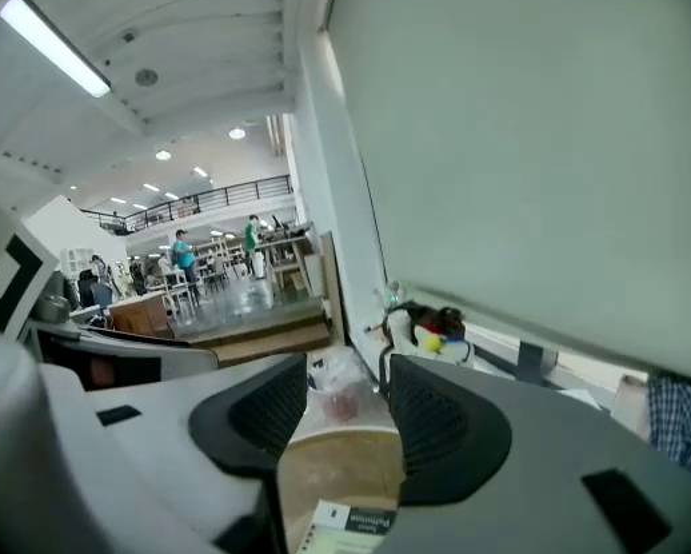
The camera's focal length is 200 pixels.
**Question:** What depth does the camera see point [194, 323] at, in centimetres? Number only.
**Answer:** 230.3

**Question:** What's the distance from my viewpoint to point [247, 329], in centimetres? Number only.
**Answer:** 202.2

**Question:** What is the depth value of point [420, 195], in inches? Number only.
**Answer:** 27.0

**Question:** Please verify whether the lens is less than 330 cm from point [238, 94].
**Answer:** yes

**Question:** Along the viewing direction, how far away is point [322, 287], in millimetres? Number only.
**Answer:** 2460

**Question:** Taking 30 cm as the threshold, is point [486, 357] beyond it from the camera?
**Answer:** yes

